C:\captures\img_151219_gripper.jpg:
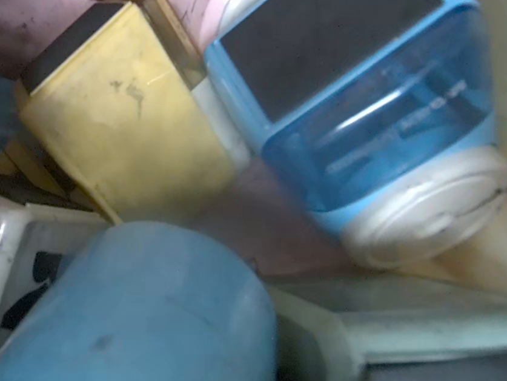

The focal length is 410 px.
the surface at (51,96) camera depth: 115 mm
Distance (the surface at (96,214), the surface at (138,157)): 24 mm
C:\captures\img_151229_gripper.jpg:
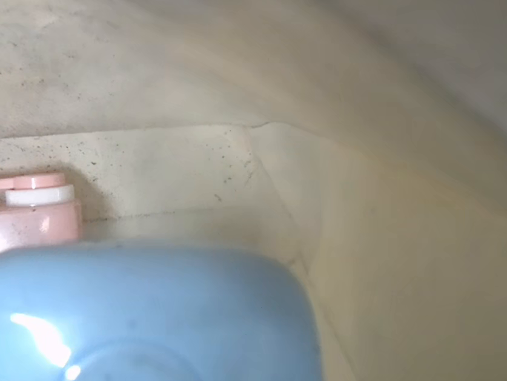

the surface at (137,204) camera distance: 221 mm
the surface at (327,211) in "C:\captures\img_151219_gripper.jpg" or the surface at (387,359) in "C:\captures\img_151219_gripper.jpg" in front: the surface at (387,359) in "C:\captures\img_151219_gripper.jpg"
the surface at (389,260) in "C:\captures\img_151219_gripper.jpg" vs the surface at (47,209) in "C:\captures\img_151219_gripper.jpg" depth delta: 38 mm
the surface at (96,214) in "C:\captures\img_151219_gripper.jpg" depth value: 133 mm
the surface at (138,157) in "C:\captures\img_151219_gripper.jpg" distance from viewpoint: 138 mm
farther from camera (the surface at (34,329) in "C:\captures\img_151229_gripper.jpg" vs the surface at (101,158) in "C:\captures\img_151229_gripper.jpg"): the surface at (101,158) in "C:\captures\img_151229_gripper.jpg"
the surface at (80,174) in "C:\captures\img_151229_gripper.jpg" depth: 204 mm
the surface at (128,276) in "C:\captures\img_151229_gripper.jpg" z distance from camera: 52 mm
